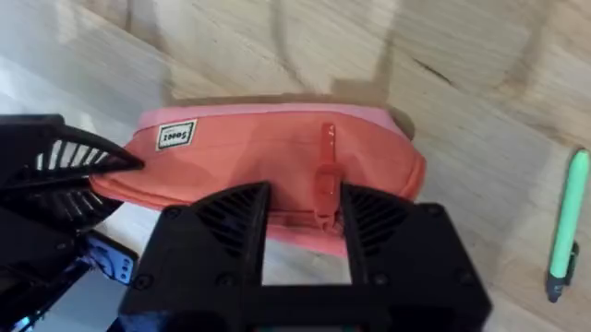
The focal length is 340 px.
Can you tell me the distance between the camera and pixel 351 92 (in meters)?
0.238

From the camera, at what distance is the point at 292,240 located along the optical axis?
21.4cm

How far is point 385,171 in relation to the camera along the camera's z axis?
21.2 cm

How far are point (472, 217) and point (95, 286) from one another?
61.1cm

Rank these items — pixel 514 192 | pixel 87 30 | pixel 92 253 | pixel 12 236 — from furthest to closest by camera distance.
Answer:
pixel 92 253 → pixel 87 30 → pixel 514 192 → pixel 12 236

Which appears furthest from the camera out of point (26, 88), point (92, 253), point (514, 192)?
point (92, 253)

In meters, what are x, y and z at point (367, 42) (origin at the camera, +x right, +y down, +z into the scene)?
(0.044, -0.076, 0.217)

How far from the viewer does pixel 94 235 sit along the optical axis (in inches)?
17.04

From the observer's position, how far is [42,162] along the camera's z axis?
216 millimetres

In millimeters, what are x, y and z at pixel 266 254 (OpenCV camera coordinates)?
(-36, 102, 365)

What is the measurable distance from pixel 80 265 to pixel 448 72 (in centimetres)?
51.4

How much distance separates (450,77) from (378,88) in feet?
0.149

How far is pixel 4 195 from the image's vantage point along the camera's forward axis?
200 millimetres

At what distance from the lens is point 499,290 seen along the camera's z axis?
302 mm

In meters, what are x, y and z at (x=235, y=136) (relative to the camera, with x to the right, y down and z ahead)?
(-0.044, -0.017, 0.229)

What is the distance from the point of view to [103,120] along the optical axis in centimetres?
32.1

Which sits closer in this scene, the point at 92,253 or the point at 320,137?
the point at 320,137

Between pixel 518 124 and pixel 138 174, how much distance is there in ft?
0.836

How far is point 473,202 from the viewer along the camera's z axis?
0.260 metres

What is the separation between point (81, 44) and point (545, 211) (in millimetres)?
386

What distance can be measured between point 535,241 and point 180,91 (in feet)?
1.007

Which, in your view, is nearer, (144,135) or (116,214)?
(144,135)

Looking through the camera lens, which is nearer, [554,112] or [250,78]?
[554,112]
